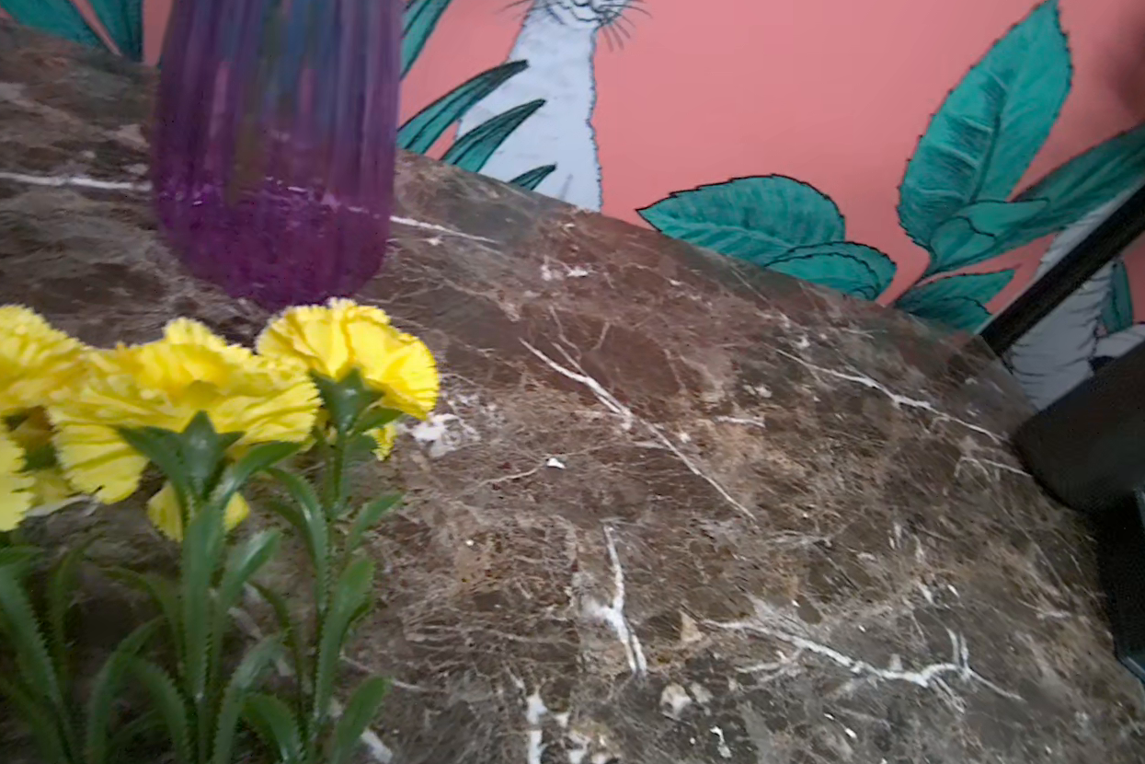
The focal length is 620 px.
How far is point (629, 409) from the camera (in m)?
0.377
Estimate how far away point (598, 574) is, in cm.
29.1
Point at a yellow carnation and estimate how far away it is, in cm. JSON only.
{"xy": [167, 379], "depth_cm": 18.7}
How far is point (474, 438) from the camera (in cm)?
30.7
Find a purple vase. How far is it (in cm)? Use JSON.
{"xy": [278, 68], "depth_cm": 23.5}
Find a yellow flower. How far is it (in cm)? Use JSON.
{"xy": [339, 337], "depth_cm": 23.5}
